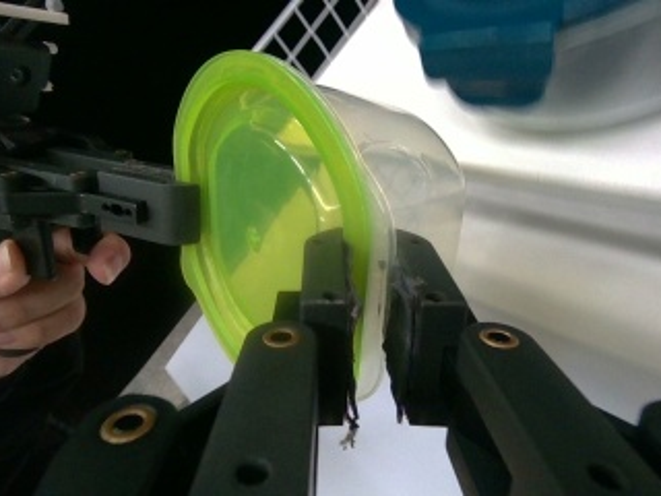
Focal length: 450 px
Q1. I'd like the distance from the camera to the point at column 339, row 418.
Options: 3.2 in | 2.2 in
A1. 3.2 in

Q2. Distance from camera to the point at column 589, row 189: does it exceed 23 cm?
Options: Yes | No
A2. Yes

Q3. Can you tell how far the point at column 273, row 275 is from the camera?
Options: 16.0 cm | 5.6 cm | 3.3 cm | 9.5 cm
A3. 16.0 cm

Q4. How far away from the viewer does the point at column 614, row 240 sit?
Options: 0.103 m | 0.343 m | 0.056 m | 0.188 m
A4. 0.343 m

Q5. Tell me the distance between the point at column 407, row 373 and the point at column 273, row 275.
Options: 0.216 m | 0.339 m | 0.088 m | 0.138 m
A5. 0.088 m

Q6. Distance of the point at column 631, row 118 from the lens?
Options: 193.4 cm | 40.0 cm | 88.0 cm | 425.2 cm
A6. 40.0 cm

